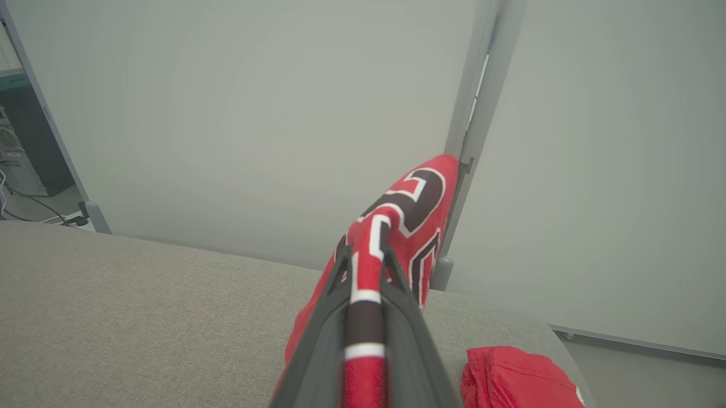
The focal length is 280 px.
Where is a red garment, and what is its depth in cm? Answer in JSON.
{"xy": [513, 378], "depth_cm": 26.0}
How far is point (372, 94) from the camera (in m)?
0.53
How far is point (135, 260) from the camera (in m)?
0.45
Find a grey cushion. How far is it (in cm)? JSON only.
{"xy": [147, 323], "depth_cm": 34.0}
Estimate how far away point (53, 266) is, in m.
0.41
